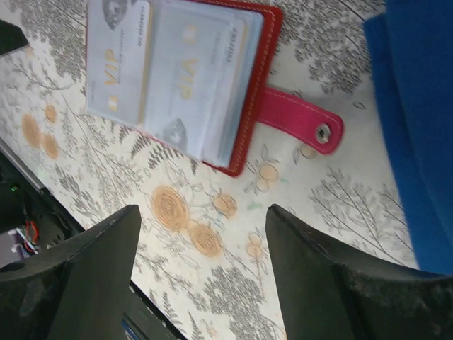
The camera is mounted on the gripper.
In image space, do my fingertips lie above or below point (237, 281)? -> In the 2D image, the fingertips are above point (237, 281).
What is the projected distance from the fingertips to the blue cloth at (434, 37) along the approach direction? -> The blue cloth at (434, 37) is 2.5 centimeters ahead.
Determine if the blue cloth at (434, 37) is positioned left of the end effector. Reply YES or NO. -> NO
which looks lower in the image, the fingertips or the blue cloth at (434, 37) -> In the image, the fingertips appear lower than the blue cloth at (434, 37).
